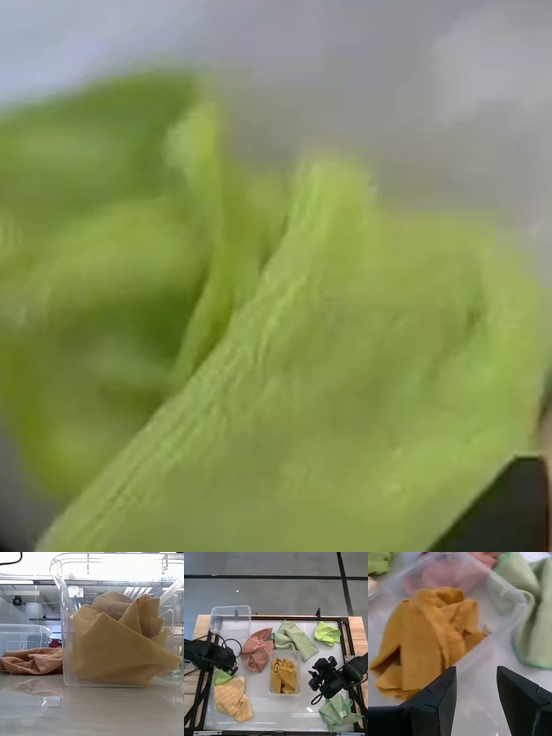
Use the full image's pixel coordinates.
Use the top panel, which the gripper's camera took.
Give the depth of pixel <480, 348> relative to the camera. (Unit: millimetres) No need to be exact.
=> 193
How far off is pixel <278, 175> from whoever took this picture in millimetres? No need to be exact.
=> 224
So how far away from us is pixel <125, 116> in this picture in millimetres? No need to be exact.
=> 216
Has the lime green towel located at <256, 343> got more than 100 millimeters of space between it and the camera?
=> yes
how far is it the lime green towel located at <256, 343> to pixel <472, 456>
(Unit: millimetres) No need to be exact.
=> 58
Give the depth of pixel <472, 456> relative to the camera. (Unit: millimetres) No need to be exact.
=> 196
